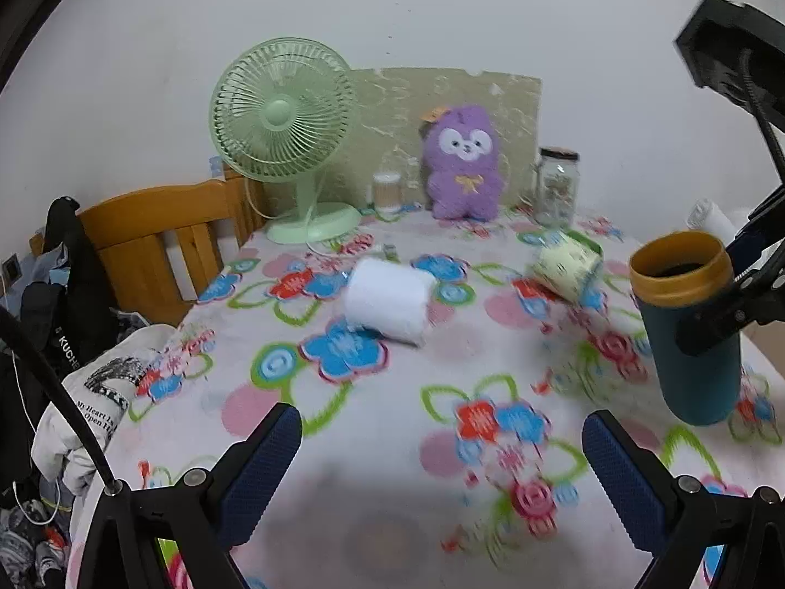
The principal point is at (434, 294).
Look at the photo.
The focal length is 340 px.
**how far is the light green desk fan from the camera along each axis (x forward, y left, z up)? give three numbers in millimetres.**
(344, 204, 263)

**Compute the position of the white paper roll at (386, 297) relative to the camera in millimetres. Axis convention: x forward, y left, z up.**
(275, 44, 11)

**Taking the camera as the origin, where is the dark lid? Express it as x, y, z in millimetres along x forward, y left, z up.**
(502, -203, 264)

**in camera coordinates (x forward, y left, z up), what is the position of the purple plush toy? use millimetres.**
(550, -43, 217)

